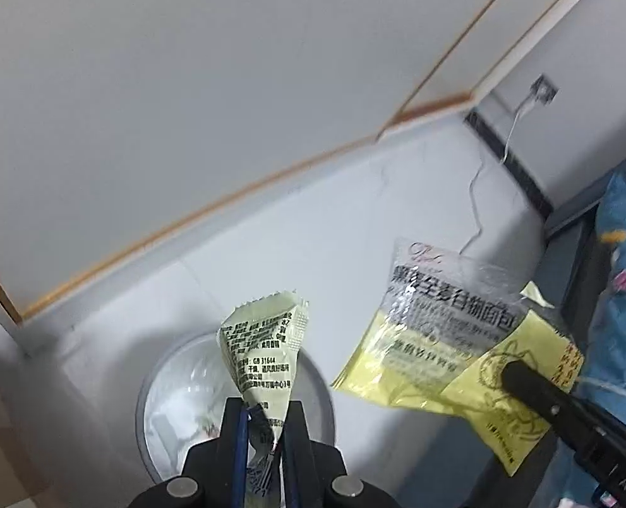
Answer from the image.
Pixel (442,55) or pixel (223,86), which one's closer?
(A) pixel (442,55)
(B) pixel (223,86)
B
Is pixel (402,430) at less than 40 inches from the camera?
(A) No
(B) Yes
B
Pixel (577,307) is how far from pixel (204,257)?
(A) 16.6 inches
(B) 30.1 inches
B
